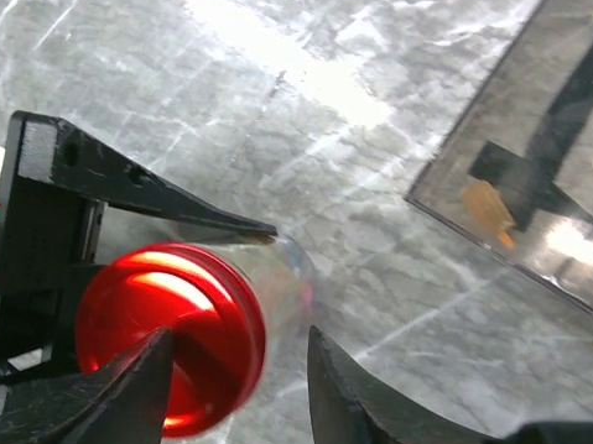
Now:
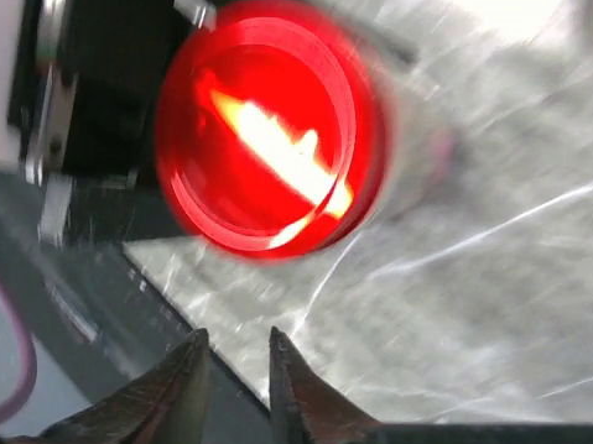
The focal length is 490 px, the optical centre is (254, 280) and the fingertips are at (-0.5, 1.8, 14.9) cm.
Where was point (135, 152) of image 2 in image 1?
[49, 328]
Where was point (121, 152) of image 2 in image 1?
[36, 329]
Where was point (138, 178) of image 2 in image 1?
[52, 352]
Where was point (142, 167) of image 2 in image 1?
[57, 341]
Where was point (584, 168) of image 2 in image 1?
[431, 296]
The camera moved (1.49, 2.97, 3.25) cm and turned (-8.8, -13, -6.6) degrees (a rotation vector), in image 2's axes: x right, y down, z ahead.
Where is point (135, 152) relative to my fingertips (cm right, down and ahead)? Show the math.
In image 1: (49, 328)
Lens distortion: small
Without the rotation = (49, 328) rotated by (8.8, 13, 6.6) degrees = (171, 236)
Shift in y = 236 - 152 = 84 px
Pixels from centre = 236 - 280 = -44 px
Depth = (focal length * move down - pixels from centre * move ahead) / shift = (490 * 2.97 - (-44) * 3.25) / 84 = (1455.3 - (-143)) / 84 = 1598.3 / 84 = 19.0 cm
Right of the camera = (x - centre x) * depth / focal length = (135 - 254) * 19.0 / 490 = -4.6 cm
Down from the camera = (y - centre y) * depth / focal length = (152 - 280) * 19.0 / 490 = -5.0 cm
From the fingertips = (right, down, depth) - fingertips = (-4.6, -5.0, 19.0) - (-0.5, 1.8, 14.9) = (-4.1, -6.8, 4.1) cm
Between the fingers? no
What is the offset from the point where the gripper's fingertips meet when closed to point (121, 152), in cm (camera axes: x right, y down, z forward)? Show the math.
In image 1: (36, 329)
Lens distortion: small
Without the rotation = (36, 329) rotated by (8.8, 13, 6.6) degrees = (159, 235)
Shift in y = 235 - 152 = 83 px
Pixels from centre = 235 - 280 = -45 px
Depth = (focal length * move down - pixels from centre * move ahead) / shift = (490 * 2.97 - (-45) * 3.25) / 83 = (1455.3 - (-146.25)) / 83 = 1601.55 / 83 = 19.3 cm
Right of the camera = (x - centre x) * depth / focal length = (121 - 254) * 19.3 / 490 = -5.2 cm
Down from the camera = (y - centre y) * depth / focal length = (152 - 280) * 19.3 / 490 = -5.0 cm
From the fingertips = (right, down, depth) - fingertips = (-5.2, -5.0, 19.3) - (-0.5, 1.8, 14.9) = (-4.7, -6.8, 4.4) cm
Between the fingers? no
